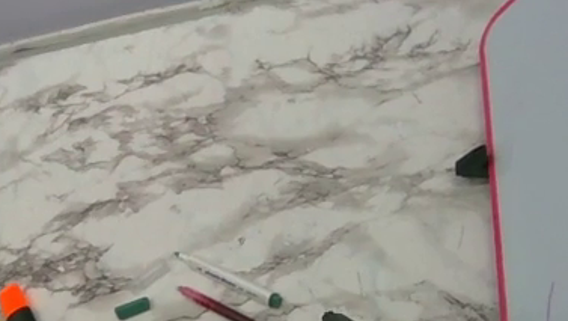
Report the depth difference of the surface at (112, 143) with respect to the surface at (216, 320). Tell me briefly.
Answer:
The surface at (112, 143) is farther by 145 millimetres.
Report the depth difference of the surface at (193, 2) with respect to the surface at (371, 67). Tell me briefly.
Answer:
The surface at (193, 2) is farther by 124 millimetres.
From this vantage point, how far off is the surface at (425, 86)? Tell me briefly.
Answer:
About 618 millimetres.
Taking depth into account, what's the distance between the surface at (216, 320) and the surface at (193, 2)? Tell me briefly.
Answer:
Roughly 393 millimetres in a straight line.
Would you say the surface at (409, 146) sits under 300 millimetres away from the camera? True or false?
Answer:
false
